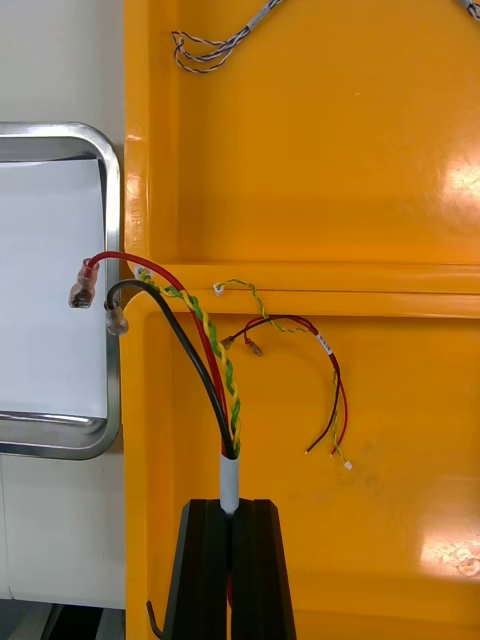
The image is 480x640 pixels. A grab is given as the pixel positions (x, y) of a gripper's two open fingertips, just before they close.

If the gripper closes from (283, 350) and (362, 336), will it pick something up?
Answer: Yes

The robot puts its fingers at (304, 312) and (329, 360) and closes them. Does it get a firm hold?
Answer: No

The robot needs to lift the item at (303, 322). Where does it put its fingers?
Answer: [[314, 362], [346, 349]]

